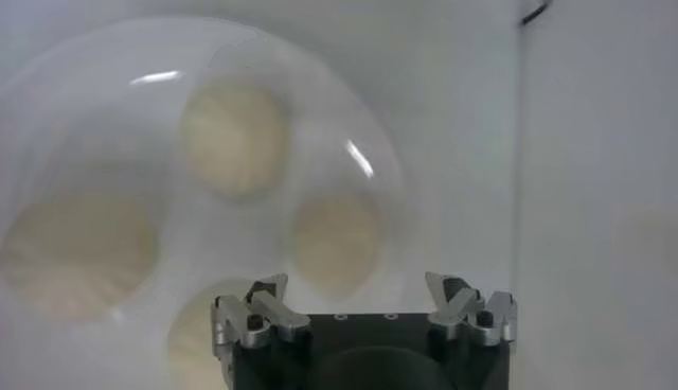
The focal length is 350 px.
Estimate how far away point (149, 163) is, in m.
0.26
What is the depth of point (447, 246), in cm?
39.8
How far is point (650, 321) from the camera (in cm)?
30.5
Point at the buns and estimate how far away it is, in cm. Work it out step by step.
Location: (235, 138)
Endpoints: (235, 82), (235, 196)
Size in the image = 196 - 82 = 114 px
Physical size ~ 9.4 cm
Depth = focal length * physical size / size in the image = 350 * 9.4 / 114 = 28.9 cm
